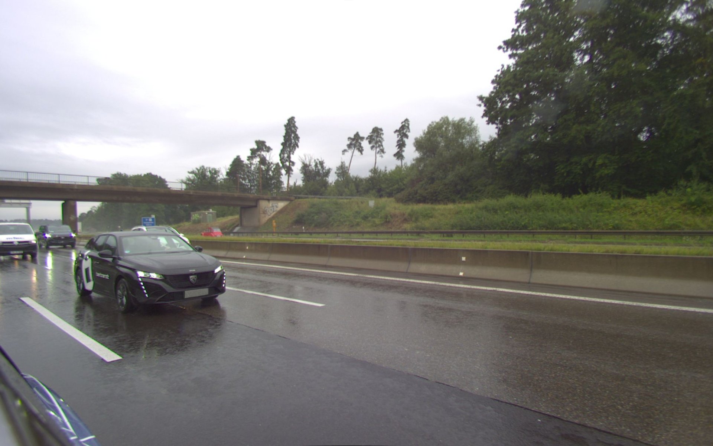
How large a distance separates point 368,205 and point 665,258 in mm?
44186

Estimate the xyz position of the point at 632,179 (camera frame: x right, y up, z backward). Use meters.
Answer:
(26.95, 3.92, -35.52)

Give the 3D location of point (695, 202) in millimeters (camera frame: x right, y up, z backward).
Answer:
(25036, 1392, -26908)

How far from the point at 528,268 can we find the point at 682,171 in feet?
117

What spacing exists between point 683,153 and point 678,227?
1562 cm

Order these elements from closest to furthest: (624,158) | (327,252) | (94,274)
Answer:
(94,274)
(327,252)
(624,158)

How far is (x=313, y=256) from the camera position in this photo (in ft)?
46.6

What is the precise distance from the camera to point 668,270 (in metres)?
7.42

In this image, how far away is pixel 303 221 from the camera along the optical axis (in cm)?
5457

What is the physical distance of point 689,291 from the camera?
23.4ft

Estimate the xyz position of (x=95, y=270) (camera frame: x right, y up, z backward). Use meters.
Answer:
(-5.09, -0.95, -7.38)

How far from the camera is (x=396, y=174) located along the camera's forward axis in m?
78.6

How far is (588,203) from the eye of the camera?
3170 centimetres

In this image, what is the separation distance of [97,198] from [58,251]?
15.4m

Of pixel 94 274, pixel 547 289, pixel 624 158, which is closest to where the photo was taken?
pixel 94 274

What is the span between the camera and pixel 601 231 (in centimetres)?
2946

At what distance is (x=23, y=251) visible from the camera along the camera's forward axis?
773 inches

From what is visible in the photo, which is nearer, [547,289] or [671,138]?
[547,289]

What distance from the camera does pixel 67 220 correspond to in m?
42.7

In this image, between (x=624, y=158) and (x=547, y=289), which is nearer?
(x=547, y=289)

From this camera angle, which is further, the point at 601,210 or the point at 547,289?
the point at 601,210

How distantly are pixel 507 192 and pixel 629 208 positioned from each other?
52.0 feet

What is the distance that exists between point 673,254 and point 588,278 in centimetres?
159
